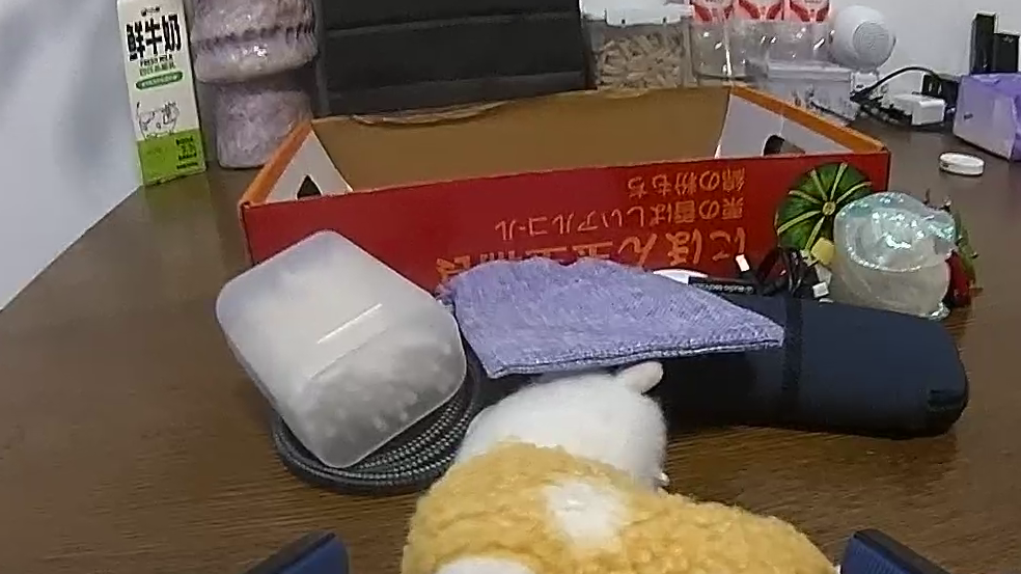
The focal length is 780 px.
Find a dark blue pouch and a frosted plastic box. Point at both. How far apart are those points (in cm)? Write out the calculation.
Dark blue pouch: at (832, 367), depth ≈ 28.0 cm
Frosted plastic box: at (336, 344), depth ≈ 24.9 cm
Offset across the image ≈ 17.5 cm
Depth offset = 28.0 - 24.9 = 3.1 cm
Total distance = sqrt(offset across the image^2 + depth offset^2) = sqrt(17.5^2 + 3.1^2) = 17.8 cm
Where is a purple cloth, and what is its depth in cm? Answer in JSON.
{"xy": [602, 315], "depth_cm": 27.5}
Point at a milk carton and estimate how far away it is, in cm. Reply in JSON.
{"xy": [159, 89], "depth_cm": 68.9}
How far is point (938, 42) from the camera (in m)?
0.922
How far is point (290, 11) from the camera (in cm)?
68.0
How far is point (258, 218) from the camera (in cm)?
33.1
